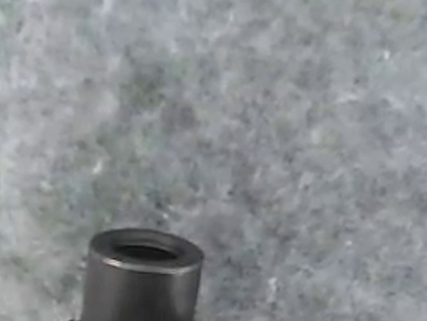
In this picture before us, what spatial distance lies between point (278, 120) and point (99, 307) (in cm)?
4.5

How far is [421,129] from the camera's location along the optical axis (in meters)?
0.127

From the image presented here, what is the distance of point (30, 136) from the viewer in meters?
0.123

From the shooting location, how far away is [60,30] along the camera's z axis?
121 mm

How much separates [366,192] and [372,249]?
1.1 centimetres

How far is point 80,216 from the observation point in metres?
0.125

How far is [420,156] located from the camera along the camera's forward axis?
12.8 cm

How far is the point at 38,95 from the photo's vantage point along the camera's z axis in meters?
0.122

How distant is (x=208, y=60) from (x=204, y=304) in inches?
1.72

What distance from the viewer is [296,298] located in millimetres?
129

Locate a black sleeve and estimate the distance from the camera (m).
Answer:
(140,296), 0.106 m

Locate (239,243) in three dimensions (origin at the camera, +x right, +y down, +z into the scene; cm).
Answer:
(0.5, 1.5, 12.7)

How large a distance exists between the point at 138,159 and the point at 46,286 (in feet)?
0.095

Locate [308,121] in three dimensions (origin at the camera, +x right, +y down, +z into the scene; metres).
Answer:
(0.016, -0.007, 0.125)

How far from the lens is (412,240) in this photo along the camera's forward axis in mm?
129
